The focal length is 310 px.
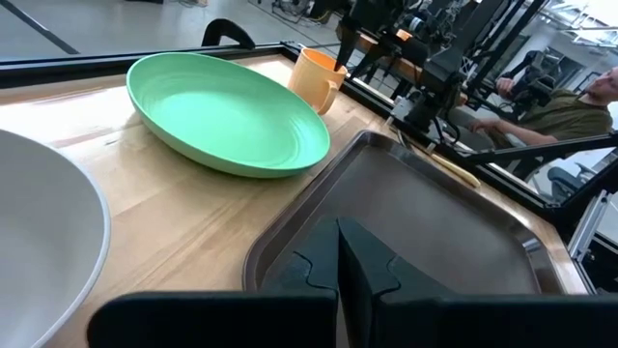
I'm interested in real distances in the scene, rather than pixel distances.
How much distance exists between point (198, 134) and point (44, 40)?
2.432 metres

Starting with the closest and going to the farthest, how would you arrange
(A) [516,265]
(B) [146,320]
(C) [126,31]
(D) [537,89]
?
1. (B) [146,320]
2. (A) [516,265]
3. (D) [537,89]
4. (C) [126,31]

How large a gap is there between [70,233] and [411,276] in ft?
0.700

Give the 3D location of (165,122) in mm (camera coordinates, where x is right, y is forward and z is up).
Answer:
(-169, 361, 63)

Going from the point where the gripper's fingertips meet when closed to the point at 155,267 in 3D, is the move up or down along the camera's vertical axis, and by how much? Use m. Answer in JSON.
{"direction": "down", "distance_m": 0.049}

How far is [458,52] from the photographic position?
0.620 meters

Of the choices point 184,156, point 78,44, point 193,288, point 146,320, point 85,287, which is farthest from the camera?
point 78,44

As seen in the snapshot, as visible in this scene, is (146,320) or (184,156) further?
(184,156)

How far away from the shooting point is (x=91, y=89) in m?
0.354

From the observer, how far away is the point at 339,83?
0.525m

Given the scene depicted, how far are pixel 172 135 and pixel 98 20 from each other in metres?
3.020

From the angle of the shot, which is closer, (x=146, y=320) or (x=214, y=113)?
(x=146, y=320)

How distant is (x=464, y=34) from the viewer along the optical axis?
2.004 ft

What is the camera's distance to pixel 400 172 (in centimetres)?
54.1

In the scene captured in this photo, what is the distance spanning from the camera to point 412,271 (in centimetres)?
6.7

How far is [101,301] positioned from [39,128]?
7.39 inches

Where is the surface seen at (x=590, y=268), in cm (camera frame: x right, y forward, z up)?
(61.3, 67.7, -20.1)

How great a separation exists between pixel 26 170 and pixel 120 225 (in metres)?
0.072

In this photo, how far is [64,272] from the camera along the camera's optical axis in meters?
0.195

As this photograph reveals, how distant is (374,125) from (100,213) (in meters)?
0.570

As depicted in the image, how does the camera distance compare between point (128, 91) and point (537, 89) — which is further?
point (537, 89)

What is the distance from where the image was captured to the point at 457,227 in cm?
48.0

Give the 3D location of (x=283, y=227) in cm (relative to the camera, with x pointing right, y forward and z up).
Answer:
(-2.6, 29.1, -4.8)

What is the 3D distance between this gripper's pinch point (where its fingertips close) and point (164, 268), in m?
0.180

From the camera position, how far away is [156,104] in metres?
0.376

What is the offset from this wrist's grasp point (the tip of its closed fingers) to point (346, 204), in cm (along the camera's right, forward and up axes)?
(3.5, 28.8, -1.6)

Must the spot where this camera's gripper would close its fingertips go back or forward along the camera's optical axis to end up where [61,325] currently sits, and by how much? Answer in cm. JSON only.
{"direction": "forward", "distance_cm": 1.9}
